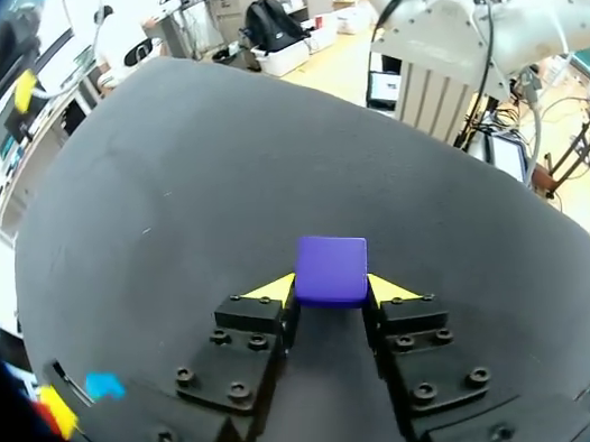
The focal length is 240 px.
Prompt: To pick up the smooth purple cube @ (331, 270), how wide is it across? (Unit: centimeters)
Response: That'd be about 3.0 cm.

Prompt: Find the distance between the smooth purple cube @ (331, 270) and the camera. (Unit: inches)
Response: About 3.7 in.

